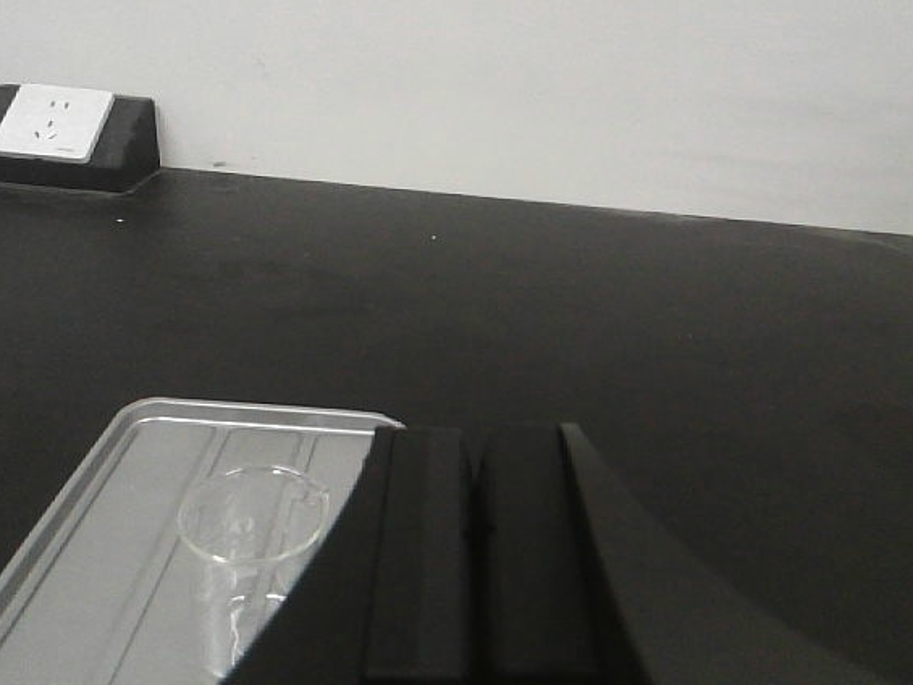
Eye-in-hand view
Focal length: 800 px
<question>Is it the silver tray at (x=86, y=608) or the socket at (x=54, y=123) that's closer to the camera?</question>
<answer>the silver tray</answer>
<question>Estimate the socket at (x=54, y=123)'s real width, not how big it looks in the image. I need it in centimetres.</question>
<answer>~8.8 centimetres</answer>
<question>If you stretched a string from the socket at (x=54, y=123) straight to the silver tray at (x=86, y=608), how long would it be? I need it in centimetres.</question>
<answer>~55.9 centimetres</answer>
